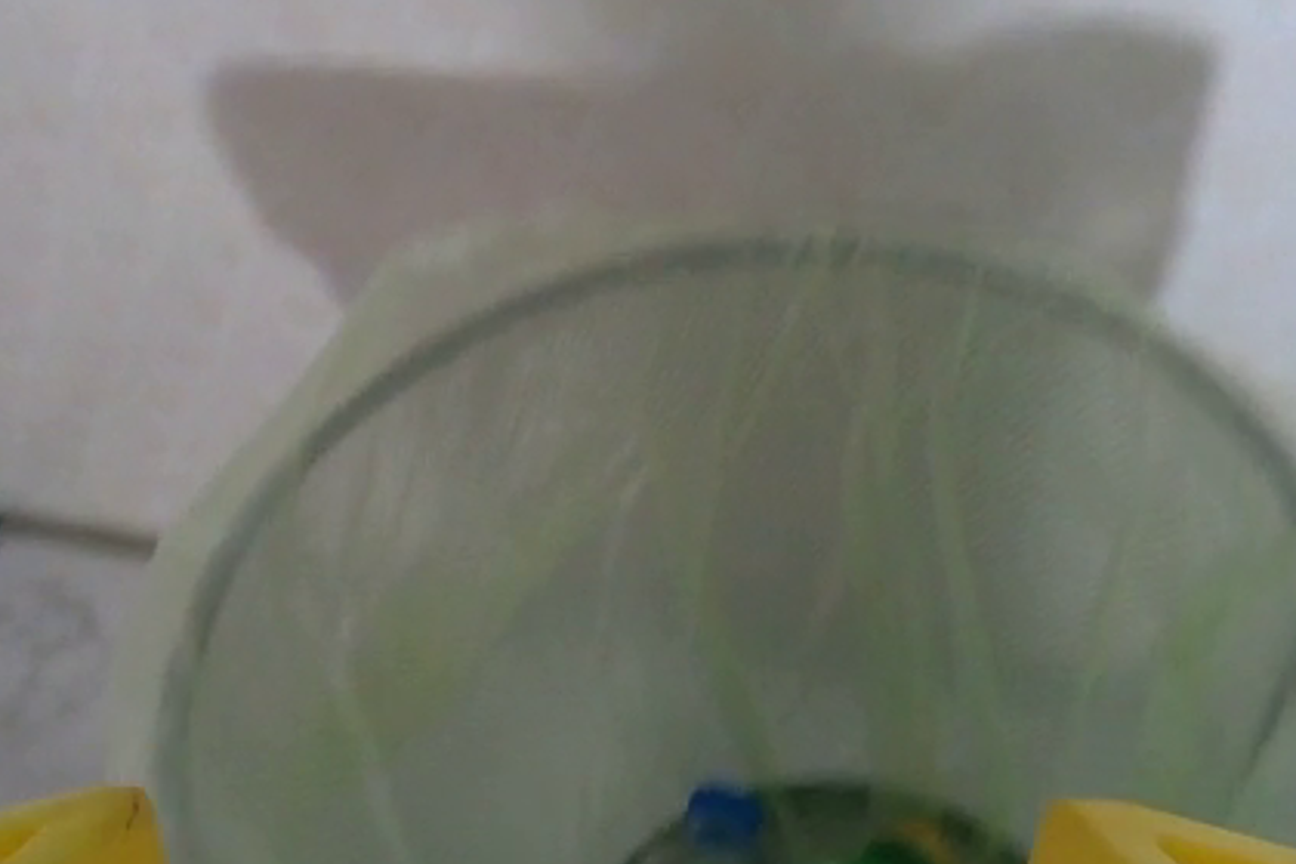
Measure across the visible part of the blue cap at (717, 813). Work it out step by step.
Real size: about 3.2 cm
Edges: (686, 813), (763, 813)
Size in pixels = 763 - 686 = 77 px
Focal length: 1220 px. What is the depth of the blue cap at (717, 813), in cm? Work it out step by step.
Depth = focal length * real size / size in pixels = 1220 * 3.2 / 77 = 50.7 cm
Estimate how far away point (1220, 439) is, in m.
0.28
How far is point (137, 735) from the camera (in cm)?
27.6
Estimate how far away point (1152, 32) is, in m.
0.35
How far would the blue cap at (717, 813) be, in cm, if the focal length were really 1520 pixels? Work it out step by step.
Depth = focal length * real size / size in pixels = 1520 * 3.2 / 77 = 63.2 cm
